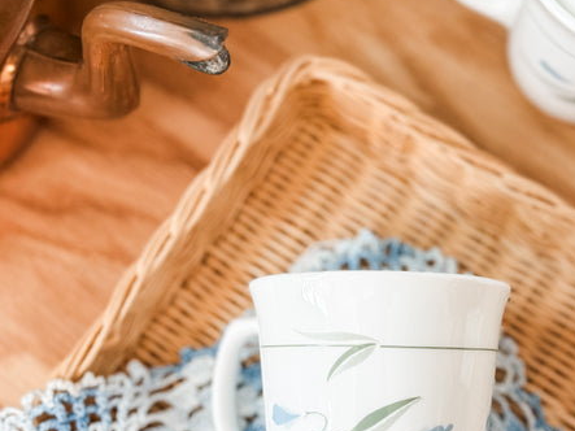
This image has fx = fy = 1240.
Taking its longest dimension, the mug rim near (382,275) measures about 3 inches.
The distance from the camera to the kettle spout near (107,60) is 15 inches.
